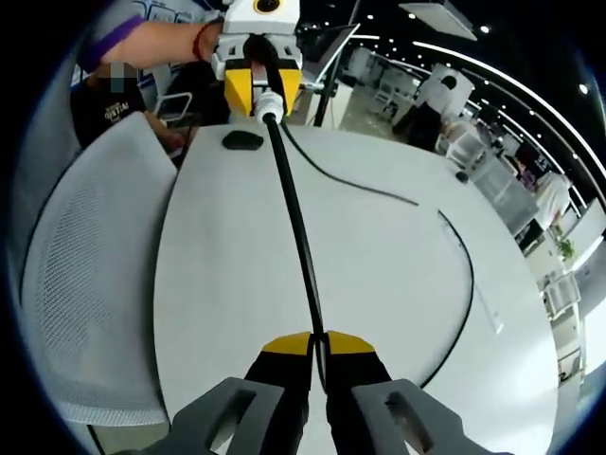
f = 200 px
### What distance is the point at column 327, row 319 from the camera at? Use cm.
It's 23.1 centimetres away.

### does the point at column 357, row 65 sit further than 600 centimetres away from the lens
No.

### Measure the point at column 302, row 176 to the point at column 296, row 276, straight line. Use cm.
approx 22.1 centimetres

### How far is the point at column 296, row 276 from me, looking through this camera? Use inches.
Roughly 10.2 inches.

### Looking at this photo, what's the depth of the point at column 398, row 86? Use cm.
I'd say 355.9 centimetres.

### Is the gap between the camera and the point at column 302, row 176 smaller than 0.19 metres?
No.

